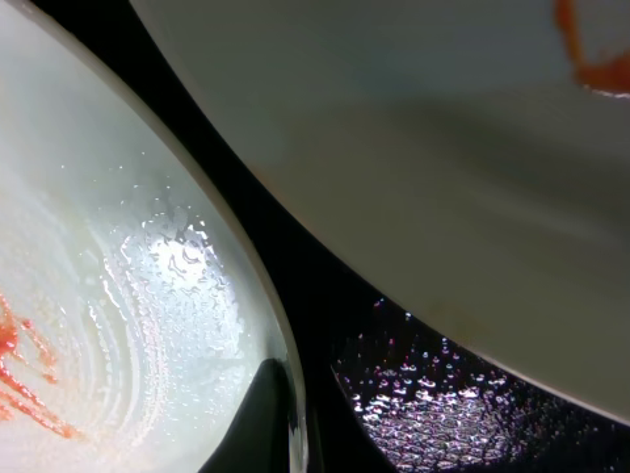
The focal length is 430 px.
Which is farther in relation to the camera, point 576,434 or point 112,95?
point 576,434

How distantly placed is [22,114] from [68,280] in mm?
37

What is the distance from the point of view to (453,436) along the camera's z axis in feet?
0.351

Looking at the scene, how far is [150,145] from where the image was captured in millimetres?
77

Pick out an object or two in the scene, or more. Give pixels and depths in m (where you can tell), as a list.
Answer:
- yellow plate [458, 158]
- wet plate [66, 262]: 0.091 m

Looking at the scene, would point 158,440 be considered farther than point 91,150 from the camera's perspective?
Yes

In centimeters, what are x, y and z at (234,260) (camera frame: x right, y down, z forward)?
(-1.7, 0.5, 8.7)

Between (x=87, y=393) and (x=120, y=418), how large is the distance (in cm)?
1.1

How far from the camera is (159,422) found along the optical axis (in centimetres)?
10.7

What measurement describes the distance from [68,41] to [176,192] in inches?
1.23

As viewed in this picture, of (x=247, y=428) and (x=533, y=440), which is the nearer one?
(x=247, y=428)

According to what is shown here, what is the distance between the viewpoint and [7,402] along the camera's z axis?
4.33 inches

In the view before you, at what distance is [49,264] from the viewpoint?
0.091m

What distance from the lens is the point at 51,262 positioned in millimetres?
91

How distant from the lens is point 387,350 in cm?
9.6

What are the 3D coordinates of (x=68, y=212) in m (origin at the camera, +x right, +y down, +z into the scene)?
(-0.052, -0.005, 0.086)

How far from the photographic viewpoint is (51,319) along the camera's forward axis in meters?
0.097
